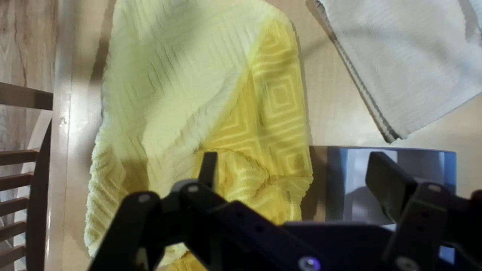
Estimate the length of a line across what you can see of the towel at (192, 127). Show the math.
Real size: about 22.6 cm
Edge pixels: (100, 127), (306, 127)
Size in the image = 306 - 100 = 206 px
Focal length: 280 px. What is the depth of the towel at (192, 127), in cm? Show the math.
Distance = focal length * real size / size in the image = 280 * 22.6 / 206 = 30.7 cm
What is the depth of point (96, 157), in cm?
27.6
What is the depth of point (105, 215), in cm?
27.8
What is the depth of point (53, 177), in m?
0.33
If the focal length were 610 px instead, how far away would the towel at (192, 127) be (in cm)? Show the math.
Distance = focal length * real size / size in the image = 610 * 22.6 / 206 = 66.9 cm
